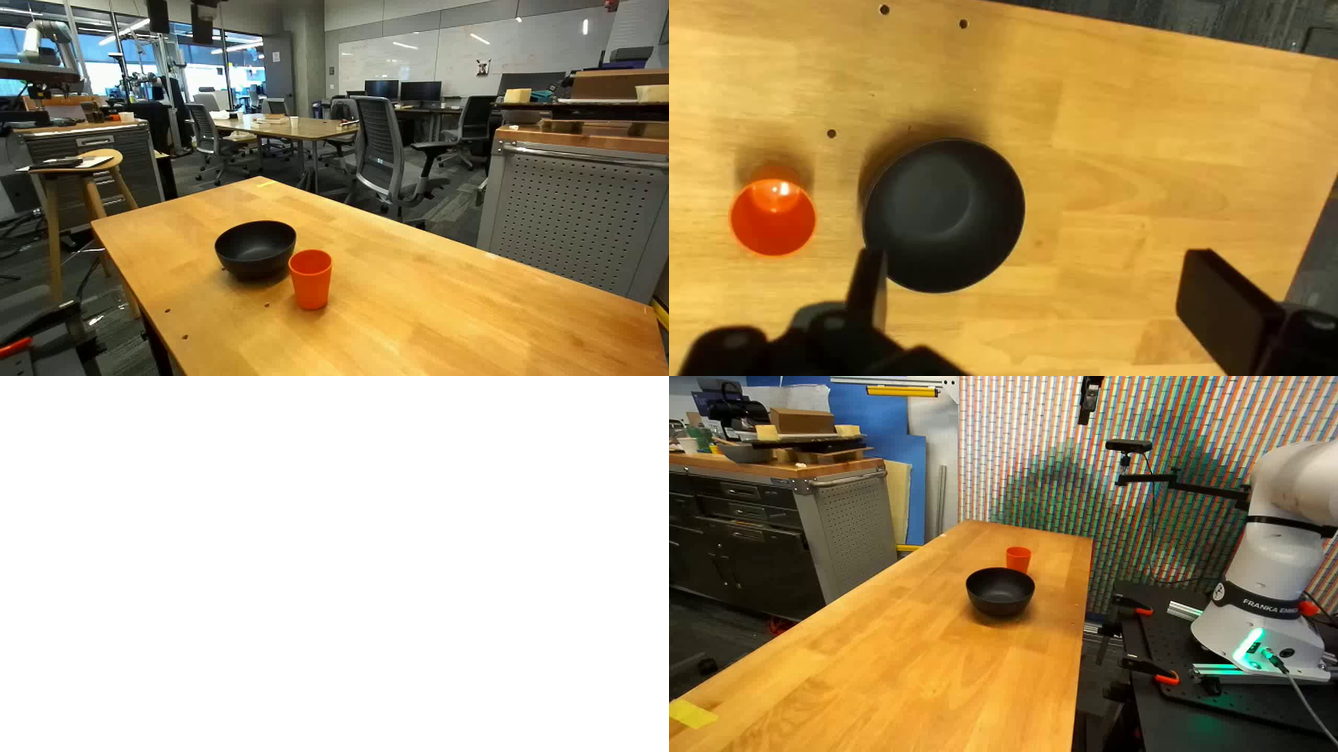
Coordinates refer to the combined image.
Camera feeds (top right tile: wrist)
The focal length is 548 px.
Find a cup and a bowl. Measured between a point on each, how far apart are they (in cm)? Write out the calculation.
Cup: at (772, 227), depth: about 57.3 cm
Bowl: at (950, 215), depth: about 61.8 cm
Offset across the image: about 18.8 cm
Depth offset = 61.8 - 57.3 = 4.5 cm
Straight-line distance = sqrt(offset across the image^2 + depth offset^2) = sqrt(18.8^2 + 4.5^2) = 19.3 cm
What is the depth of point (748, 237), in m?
0.547
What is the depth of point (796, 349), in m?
0.113
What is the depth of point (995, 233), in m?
0.615
